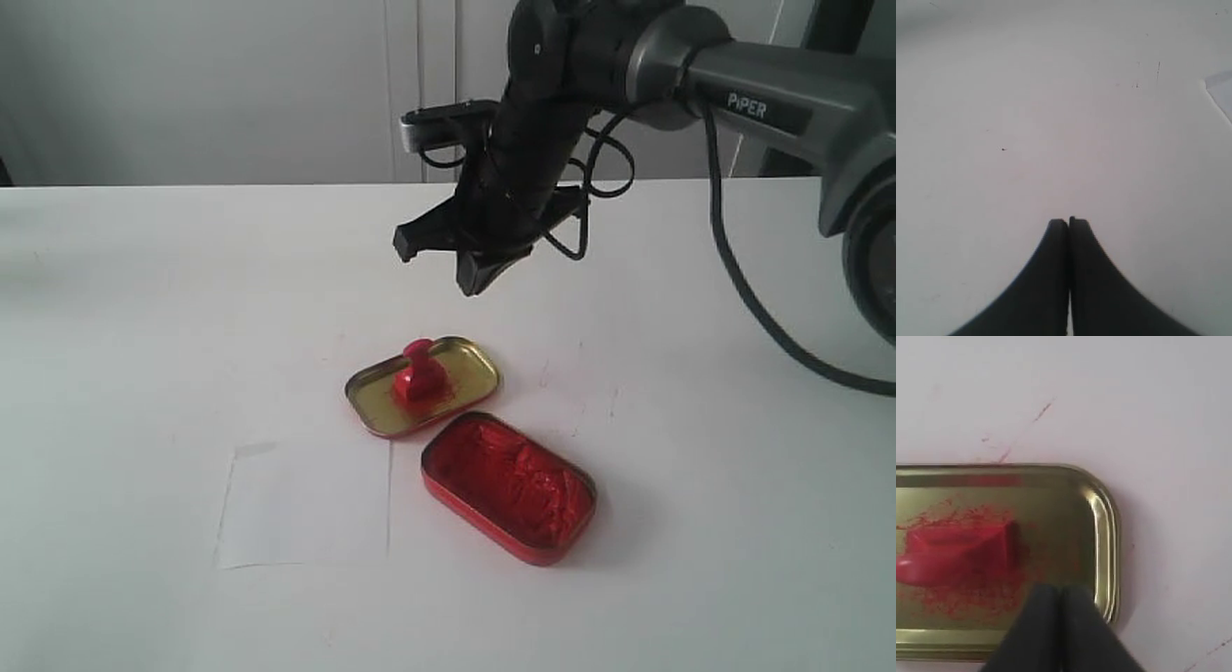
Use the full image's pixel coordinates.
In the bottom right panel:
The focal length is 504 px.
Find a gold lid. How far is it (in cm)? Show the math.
Position in the image: (1072, 508)
Opposite edges: (965, 465), (965, 659)
Size in the image = 659 - 465 = 194 px
Physical size ≈ 8.6 cm
Depth = focal length × physical size / size in the image = 504 × 8.6 / 194 = 22.3 cm
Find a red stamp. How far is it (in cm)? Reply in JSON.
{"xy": [954, 552], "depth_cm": 22.1}
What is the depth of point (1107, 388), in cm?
21.8
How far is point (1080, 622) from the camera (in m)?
0.098
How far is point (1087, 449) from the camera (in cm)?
21.9
